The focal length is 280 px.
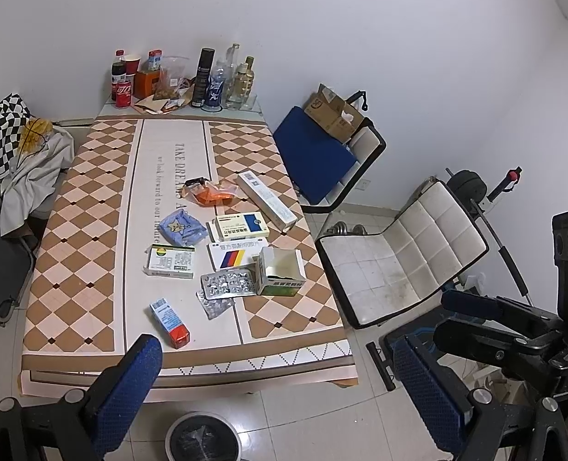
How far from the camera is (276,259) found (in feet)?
1.878

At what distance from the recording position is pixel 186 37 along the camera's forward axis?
2.943 feet

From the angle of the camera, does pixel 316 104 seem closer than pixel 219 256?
No

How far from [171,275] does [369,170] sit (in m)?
1.584

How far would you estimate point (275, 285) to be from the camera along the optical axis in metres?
0.565

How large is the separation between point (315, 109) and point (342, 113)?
143mm

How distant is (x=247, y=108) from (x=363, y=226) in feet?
4.334

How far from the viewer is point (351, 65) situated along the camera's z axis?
116.8cm

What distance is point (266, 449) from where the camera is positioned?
907 mm

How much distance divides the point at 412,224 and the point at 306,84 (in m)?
0.832

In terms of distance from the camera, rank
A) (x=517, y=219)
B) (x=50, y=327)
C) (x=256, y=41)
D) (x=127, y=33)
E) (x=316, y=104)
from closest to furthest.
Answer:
(x=50, y=327) → (x=127, y=33) → (x=256, y=41) → (x=316, y=104) → (x=517, y=219)

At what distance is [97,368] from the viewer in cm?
37.3

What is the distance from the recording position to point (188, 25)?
85.7 cm

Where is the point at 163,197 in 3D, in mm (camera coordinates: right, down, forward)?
(-308, -88, 674)

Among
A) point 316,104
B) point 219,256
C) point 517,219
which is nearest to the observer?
point 219,256

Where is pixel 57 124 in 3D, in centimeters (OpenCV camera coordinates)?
(-105.9, -53.3, 94.6)

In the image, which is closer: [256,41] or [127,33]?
[127,33]

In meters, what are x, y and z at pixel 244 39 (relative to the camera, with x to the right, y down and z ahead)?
(-0.158, -0.806, 0.974)

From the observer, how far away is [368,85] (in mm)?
1277

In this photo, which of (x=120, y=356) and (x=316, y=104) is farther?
(x=316, y=104)

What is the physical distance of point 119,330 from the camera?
0.434 meters

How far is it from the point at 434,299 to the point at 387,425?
43.06 inches

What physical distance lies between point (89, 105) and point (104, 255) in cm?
93.0
